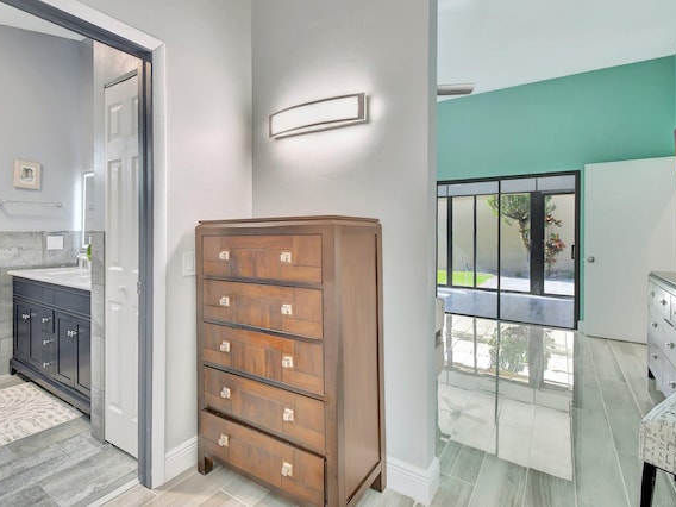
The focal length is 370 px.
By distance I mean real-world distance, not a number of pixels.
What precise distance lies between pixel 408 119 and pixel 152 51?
1.33 meters

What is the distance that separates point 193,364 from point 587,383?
3.21m

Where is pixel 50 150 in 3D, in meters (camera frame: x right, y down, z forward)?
(-2.82, -1.01, 3.51)

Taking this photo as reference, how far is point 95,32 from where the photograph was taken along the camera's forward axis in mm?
1611

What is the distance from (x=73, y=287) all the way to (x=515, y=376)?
364 centimetres

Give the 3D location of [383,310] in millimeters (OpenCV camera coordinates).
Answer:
(229, 286, 1865)

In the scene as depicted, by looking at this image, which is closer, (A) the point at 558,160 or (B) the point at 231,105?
(B) the point at 231,105

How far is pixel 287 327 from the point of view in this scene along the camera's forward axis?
1610mm

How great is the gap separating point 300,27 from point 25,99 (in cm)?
299

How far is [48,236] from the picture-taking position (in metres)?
3.49

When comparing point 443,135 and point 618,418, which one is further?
point 443,135

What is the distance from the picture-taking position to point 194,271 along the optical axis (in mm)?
2006

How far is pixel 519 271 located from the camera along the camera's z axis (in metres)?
5.74

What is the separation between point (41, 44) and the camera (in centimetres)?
344

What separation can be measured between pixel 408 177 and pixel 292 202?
0.74m

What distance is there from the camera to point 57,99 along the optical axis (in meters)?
3.56

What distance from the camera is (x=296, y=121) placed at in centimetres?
205

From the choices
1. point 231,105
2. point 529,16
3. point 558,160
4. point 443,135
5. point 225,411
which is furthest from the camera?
point 443,135

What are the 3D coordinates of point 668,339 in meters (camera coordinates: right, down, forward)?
(2.38, 0.62, 2.72)

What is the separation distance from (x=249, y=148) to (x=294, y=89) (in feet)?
1.52

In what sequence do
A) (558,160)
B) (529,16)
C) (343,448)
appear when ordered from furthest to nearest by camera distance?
(558,160) → (529,16) → (343,448)

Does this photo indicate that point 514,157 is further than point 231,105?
Yes

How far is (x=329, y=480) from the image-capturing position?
4.95 feet
